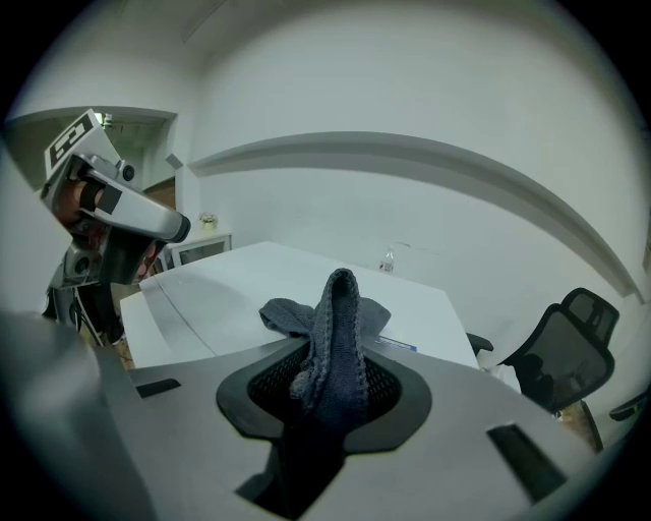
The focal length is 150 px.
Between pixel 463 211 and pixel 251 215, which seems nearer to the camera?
pixel 463 211

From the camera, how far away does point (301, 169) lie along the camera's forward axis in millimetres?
896

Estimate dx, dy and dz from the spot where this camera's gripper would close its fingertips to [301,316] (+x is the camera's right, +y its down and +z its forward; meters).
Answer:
(-0.013, -0.010, 0.010)

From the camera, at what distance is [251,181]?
1.083 meters

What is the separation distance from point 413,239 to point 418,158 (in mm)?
430

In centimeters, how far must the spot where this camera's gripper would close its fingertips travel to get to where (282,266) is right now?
19.3

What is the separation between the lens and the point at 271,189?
1.030 meters

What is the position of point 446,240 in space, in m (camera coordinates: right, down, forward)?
(0.623, -0.115, 0.686)

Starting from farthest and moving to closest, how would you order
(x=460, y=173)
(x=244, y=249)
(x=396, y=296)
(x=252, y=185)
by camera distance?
(x=252, y=185)
(x=460, y=173)
(x=244, y=249)
(x=396, y=296)

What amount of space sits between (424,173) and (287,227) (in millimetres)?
909

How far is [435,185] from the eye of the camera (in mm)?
636

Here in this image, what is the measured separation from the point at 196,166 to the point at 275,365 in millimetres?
2290

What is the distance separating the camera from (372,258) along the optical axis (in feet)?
2.888

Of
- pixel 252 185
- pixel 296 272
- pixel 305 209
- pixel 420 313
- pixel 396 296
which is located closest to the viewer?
pixel 420 313

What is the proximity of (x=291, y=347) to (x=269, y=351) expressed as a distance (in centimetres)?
1.4

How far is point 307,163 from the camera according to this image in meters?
0.868

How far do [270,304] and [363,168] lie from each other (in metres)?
0.875

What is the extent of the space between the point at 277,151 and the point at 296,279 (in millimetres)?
1105

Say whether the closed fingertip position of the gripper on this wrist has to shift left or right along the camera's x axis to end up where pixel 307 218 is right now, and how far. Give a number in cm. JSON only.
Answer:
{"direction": "left", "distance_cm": 12.2}

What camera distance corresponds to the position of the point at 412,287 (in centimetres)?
25.4

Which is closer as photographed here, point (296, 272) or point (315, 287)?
point (315, 287)

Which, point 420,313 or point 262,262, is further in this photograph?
point 262,262

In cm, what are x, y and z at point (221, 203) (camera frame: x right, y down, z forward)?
(-106.4, -59.8, 130.6)

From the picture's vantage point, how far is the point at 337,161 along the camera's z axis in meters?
0.797

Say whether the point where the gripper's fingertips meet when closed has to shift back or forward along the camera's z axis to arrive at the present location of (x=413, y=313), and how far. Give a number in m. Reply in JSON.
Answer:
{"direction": "forward", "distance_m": 0.082}

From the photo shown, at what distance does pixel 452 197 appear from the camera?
618mm

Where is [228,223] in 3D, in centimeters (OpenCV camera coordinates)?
(-97.0, -38.4, 133.0)
